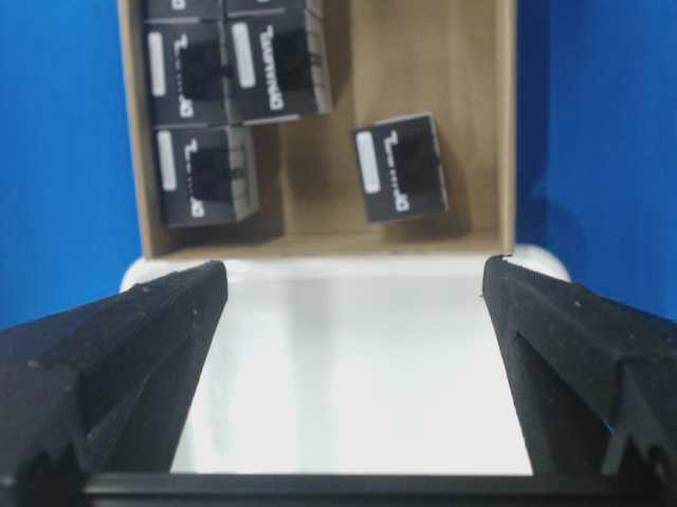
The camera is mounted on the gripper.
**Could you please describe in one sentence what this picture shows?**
A gripper with two dark jaws is held over a white surface, beside an open cardboard container holding several small black boxes, all against a blue background.

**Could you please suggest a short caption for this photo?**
Gripper beside a carton of small boxes

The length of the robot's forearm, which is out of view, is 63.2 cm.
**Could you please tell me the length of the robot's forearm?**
63.2 cm

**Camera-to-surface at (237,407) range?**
The surface at (237,407) sits about 0.51 metres away.

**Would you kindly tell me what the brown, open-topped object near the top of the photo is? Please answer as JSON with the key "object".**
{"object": "cardboard box"}

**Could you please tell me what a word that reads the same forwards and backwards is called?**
A word that reads the same forwards and backwards is called a palindrome.

